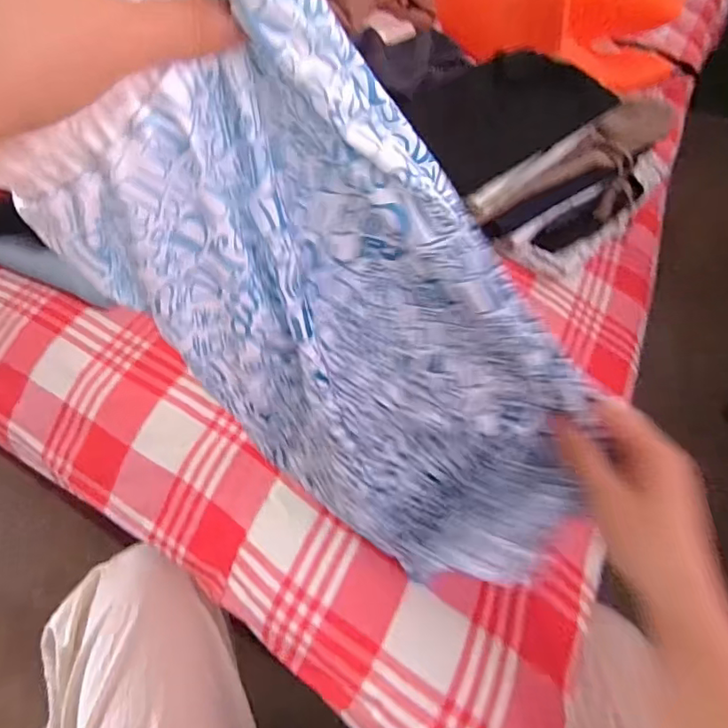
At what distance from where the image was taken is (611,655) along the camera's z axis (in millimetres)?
537

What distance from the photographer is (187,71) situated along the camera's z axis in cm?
18.7

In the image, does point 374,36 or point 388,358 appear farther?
point 374,36

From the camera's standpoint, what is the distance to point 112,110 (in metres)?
0.18

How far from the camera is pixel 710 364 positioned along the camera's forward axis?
1522mm

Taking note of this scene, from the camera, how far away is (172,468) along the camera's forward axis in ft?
1.67

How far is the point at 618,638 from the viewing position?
0.54 meters

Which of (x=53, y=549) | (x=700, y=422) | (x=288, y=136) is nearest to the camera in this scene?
(x=288, y=136)

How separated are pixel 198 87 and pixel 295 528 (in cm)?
37.9

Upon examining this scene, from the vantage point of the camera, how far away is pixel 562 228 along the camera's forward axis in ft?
2.42

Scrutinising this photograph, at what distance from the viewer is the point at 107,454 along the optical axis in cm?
52.8

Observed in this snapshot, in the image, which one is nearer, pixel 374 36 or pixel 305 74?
pixel 305 74

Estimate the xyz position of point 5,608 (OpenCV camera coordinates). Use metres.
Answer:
(-0.582, 0.391, 0.876)

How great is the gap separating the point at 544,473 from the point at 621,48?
1.11 metres

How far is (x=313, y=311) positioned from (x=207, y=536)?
297mm

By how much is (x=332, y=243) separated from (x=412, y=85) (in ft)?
1.93

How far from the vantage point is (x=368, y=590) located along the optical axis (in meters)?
0.47

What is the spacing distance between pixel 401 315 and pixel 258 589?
11.37 inches

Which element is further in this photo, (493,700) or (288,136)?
(493,700)

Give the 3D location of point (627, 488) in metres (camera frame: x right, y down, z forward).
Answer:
(0.160, 0.073, 0.379)

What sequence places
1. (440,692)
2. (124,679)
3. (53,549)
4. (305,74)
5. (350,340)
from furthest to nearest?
(53,549) → (124,679) → (440,692) → (350,340) → (305,74)

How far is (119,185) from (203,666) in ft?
1.60

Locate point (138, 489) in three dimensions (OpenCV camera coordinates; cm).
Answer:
(-21.7, 11.7, 52.0)
